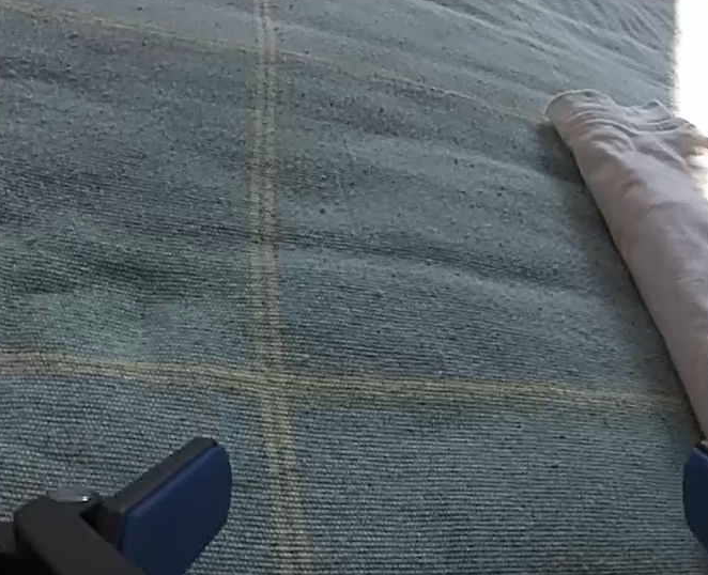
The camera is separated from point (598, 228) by thirty-one centimetres.
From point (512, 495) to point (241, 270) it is ten centimetres.
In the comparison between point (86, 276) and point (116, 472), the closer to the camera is point (116, 472).
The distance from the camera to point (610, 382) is twenty-five centimetres.
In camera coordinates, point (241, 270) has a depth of twenty-two centimetres.
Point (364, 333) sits twenty-three centimetres from the camera.
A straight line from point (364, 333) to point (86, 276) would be eight centimetres long.
